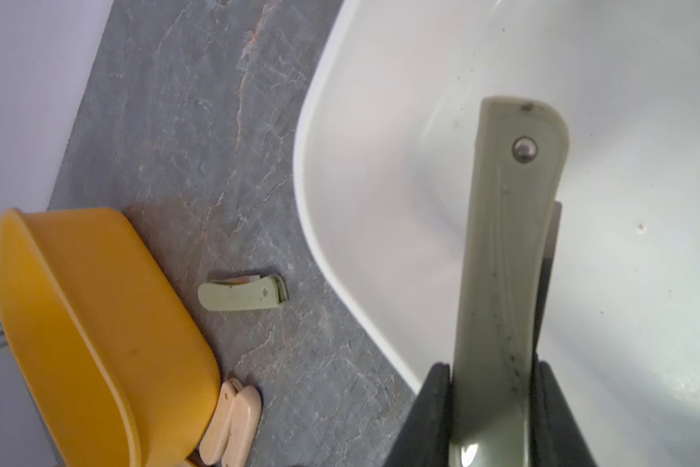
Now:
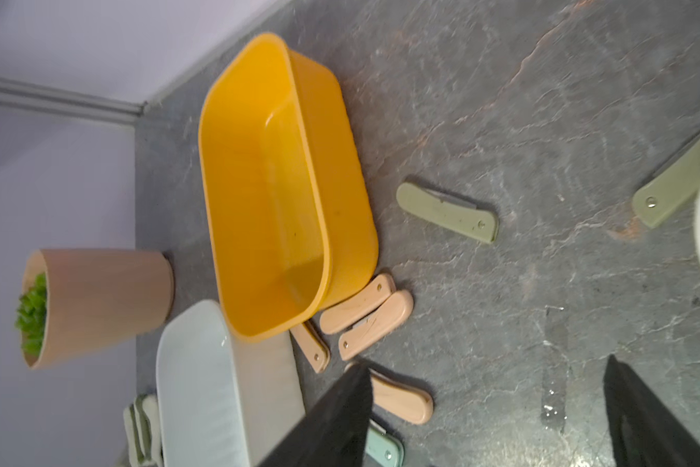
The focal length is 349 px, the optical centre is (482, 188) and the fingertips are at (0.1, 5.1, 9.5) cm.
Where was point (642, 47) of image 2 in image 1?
[307, 57]
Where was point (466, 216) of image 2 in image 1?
[253, 290]
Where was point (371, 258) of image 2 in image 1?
[206, 373]
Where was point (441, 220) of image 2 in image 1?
[239, 304]
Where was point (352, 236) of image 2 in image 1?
[167, 365]
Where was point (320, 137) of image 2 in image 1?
[91, 286]
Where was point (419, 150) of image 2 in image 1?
[205, 245]
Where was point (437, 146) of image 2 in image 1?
[216, 234]
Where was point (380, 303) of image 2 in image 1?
[232, 412]
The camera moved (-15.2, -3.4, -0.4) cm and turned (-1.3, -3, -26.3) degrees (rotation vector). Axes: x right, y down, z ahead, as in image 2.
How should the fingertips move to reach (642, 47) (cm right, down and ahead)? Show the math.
Match in image 1: (307, 57)
Lens distortion: small
With the camera's turn undone = (307, 57) rotated by (1.3, 3, 26.3) degrees = (403, -9)
Shift in x = 403 − 642 = -239 px
Pixels from centre = 403 − 482 = -79 px
Depth = (focal length × move right − pixels from centre × move ahead) / shift = (349 × (-15.2) − (-79) × (-0.4)) / (-239) = (-5304.8 − 31.6) / (-239) = -5336.4 / (-239) = 22.3 cm
Right of the camera ≈ 10.2 cm
Down from the camera ≈ -8.4 cm
From the fingertips = (right, down, depth) − fingertips = (10.2, -8.4, 22.3) − (0.1, 5.1, 9.5) = (10.1, -13.5, 12.8) cm
Between the fingers? no
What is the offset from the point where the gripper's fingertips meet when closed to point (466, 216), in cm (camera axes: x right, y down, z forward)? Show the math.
Match in image 1: (253, 290)
Lens distortion: small
With the camera's turn undone = (253, 290) rotated by (1.3, 3, 26.3) degrees = (260, 175)
Shift in x = 260 − 466 = -206 px
Pixels from centre = 260 − 482 = -222 px
Depth = (focal length × move right − pixels from centre × move ahead) / shift = (349 × (-15.2) − (-222) × (-0.4)) / (-206) = (-5304.8 − 88.8) / (-206) = -5393.6 / (-206) = 26.2 cm
Right of the camera = (x − centre x) × depth / focal length = (466 − 482) × 26.2 / 349 = -1.2 cm
Down from the camera = (y − centre y) × depth / focal length = (216 − 188) × 26.2 / 349 = 2.1 cm
From the fingertips = (right, down, depth) − fingertips = (-1.2, 2.1, 26.2) − (0.1, 5.1, 9.5) = (-1.3, -3.0, 16.7) cm
Between the fingers? no
